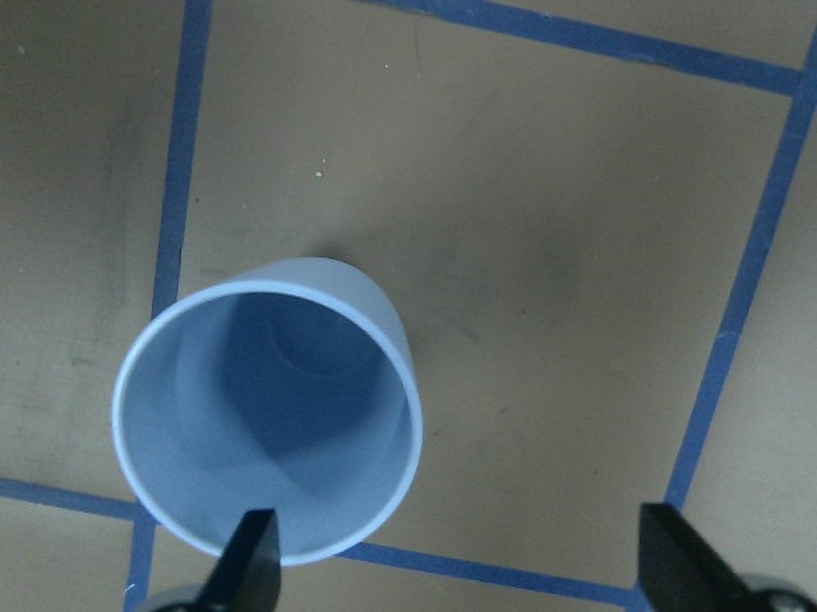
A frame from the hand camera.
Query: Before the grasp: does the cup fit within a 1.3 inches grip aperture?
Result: No
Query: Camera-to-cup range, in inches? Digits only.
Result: 9.1
